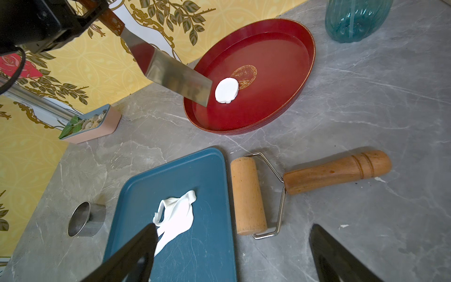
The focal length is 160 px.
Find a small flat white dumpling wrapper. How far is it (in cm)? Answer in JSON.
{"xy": [226, 90], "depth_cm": 36.4}
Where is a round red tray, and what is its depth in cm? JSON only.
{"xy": [280, 43], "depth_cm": 36.4}
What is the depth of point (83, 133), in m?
0.543
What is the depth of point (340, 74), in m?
0.270
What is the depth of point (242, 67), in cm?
38.6
